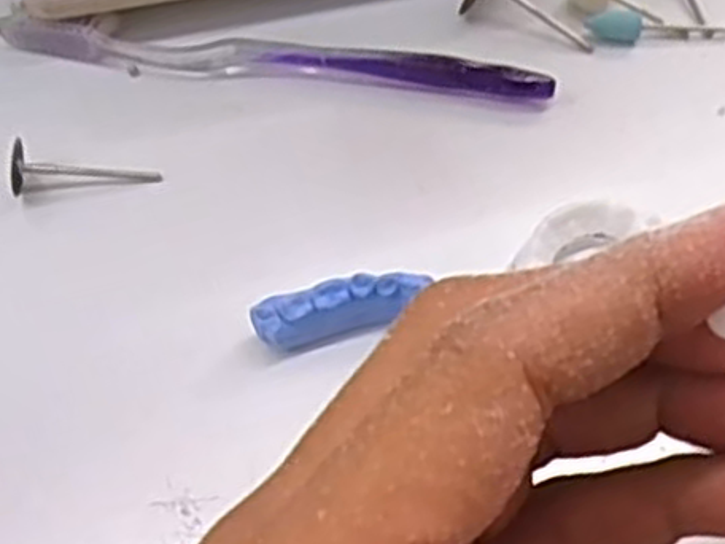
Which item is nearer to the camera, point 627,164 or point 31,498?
point 31,498

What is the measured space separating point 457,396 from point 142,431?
16.4 centimetres

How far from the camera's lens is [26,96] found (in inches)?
13.84

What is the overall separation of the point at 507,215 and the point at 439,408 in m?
0.185

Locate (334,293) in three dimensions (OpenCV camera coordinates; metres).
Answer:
(-0.008, 0.006, 0.281)

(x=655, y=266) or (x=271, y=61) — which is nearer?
(x=655, y=266)

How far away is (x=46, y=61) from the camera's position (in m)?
0.359

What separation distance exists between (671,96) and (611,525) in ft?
0.669

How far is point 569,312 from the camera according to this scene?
14.0 centimetres

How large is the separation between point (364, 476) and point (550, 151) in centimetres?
21.0

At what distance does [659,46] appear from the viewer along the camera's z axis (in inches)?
13.64

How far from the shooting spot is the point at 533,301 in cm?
14.2

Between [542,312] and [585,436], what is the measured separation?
4.1 cm

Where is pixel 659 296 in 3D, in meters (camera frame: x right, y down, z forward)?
(0.043, 0.004, 0.143)

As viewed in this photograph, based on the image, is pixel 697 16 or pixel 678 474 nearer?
pixel 678 474

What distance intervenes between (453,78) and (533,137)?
0.033 metres

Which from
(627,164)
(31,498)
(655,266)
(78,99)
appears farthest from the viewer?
(78,99)

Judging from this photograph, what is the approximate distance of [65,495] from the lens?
10.59 inches

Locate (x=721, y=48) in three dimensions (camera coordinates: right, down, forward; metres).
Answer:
(0.124, -0.078, 0.345)

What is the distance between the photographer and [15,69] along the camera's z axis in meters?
0.358

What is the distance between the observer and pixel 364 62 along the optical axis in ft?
1.115

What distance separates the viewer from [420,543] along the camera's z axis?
129 mm

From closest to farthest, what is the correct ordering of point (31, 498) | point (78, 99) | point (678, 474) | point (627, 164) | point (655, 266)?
point (655, 266)
point (678, 474)
point (31, 498)
point (627, 164)
point (78, 99)
